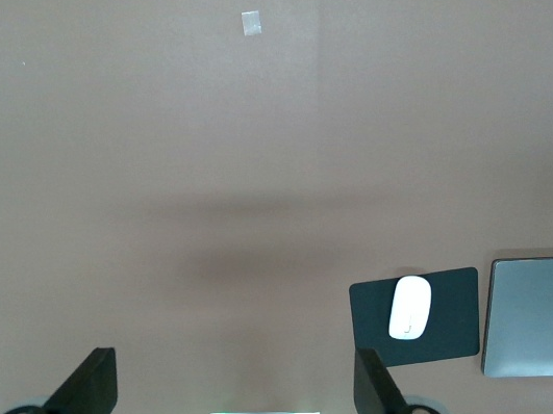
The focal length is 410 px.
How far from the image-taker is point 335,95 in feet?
1.901

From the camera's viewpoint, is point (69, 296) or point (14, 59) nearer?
point (14, 59)

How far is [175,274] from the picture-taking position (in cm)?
64.4

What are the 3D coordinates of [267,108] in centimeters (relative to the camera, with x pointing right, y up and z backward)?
(-1.4, 14.2, -58.2)

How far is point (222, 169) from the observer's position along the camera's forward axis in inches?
23.73

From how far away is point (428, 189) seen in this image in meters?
0.620

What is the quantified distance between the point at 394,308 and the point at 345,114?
1.035 feet

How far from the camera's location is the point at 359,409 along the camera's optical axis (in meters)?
0.144

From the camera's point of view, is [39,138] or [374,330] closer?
[39,138]

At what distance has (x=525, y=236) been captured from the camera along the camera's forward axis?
643mm

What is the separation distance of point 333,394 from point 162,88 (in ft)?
1.909

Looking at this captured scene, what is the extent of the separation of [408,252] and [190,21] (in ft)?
1.552

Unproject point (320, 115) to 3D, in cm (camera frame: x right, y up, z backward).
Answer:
(6.3, 13.2, -58.7)

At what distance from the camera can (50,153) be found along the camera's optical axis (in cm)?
58.8

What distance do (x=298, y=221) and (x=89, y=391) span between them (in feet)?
1.682

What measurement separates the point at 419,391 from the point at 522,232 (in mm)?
322

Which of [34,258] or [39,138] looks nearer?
[39,138]

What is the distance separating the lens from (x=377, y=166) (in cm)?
60.9

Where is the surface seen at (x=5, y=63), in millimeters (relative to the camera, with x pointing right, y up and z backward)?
(-385, 204, -554)

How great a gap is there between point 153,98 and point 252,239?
25.7 centimetres

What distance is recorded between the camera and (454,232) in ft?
2.094
